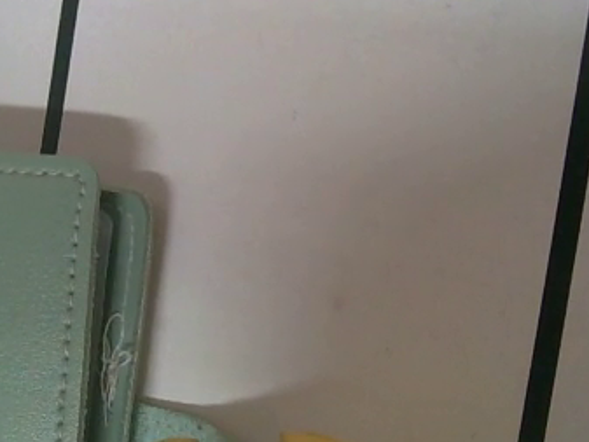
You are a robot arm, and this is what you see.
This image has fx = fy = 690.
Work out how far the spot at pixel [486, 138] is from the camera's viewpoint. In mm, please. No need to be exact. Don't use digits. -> One hundred twenty-two millimetres.
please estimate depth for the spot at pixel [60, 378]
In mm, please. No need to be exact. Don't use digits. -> One hundred twenty millimetres.
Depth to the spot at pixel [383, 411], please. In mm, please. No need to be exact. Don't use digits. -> One hundred twenty-five millimetres.
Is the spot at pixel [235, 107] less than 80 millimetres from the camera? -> No.
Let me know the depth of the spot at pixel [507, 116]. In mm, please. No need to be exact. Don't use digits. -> One hundred twenty-one millimetres.
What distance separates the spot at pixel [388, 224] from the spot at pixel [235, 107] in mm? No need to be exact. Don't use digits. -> Thirty-six millimetres.
